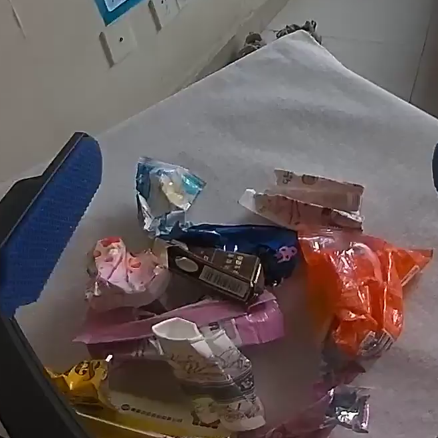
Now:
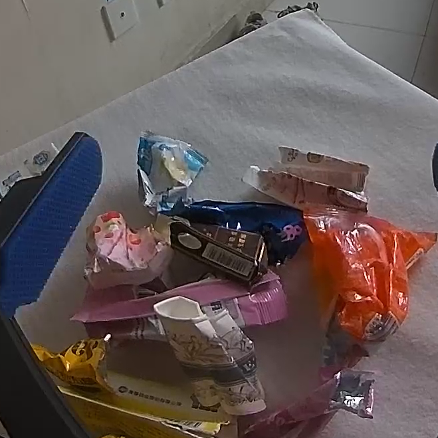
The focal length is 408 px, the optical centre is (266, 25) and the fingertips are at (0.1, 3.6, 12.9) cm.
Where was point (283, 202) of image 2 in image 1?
[279, 224]
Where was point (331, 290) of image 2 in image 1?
[326, 309]
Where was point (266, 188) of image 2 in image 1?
[262, 210]
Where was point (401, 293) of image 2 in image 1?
[395, 310]
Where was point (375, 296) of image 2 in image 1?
[369, 314]
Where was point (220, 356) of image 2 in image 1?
[217, 374]
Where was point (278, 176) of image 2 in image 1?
[273, 198]
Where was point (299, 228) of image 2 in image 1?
[294, 249]
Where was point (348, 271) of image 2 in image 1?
[342, 290]
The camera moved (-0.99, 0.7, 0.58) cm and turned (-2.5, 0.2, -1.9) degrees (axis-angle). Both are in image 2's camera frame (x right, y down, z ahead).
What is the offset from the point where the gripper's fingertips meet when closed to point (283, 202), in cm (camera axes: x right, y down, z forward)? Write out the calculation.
In image 1: (279, 224)
Lens distortion: large, but it mostly cancels out here
With the camera's turn undone = (279, 224) rotated by (2.5, -0.2, 1.9) degrees = (271, 203)
Shift in x = 271 − 283 = -12 px
Pixels from centre = 271 − 266 = 5 px
Depth = (focal length × move right − pixels from centre × move ahead) / shift = (408 × (-0.99) − 5 × 0.58) / (-12) = (-403.92 − 2.9) / (-12) = -406.82 / (-12) = 33.9 cm
Right of the camera ≈ 1.5 cm
Down from the camera ≈ 15.7 cm
Offset = (right, down, depth) − fingertips = (1.5, 15.7, 33.9) − (0.1, 3.6, 12.9) = (1.4, 12.1, 21.0) cm
Between the fingers? no
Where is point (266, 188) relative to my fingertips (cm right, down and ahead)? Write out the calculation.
In image 1: (262, 210)
Lens distortion: too large to triangulate
Depth by eye ≈ 33.4 cm
Right of the camera ≈ 0.0 cm
Down from the camera ≈ 14.1 cm
Offset = (right, down, depth) − fingertips = (0.0, 14.1, 33.4) − (0.1, 3.6, 12.9) = (-0.1, 10.5, 20.5) cm
Between the fingers? no
